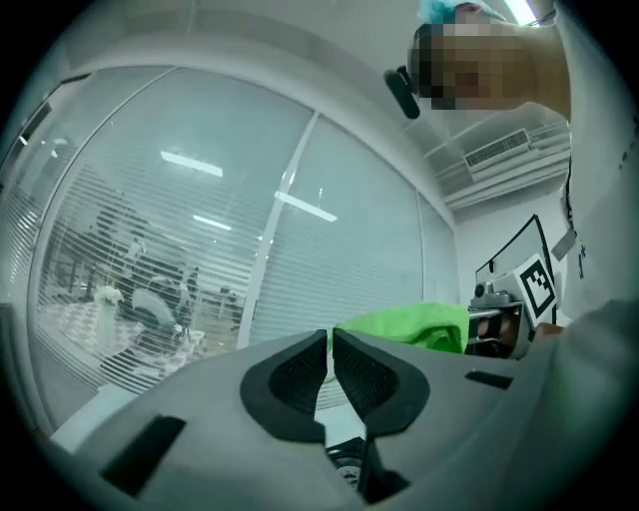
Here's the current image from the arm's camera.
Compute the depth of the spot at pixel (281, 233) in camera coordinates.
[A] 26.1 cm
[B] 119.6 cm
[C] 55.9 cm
[C]
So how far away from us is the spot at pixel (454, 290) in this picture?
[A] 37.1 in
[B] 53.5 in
[B]
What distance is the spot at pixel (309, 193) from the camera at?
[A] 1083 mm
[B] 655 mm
[B]
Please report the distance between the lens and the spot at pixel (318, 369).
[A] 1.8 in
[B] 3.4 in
[B]
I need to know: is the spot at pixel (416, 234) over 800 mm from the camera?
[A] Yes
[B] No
[A]
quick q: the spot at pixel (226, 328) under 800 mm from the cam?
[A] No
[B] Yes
[B]
